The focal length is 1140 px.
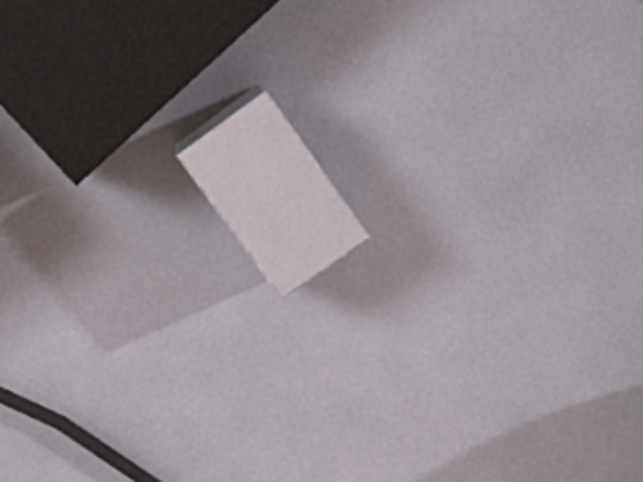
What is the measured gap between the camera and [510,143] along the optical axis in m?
0.280

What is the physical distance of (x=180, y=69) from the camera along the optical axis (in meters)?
0.242

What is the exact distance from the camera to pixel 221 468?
28.6 centimetres

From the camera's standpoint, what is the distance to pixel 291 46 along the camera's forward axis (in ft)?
0.878

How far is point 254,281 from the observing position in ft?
0.910

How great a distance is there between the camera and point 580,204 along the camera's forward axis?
0.939ft

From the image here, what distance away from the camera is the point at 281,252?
0.840ft

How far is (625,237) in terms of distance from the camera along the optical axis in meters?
0.289
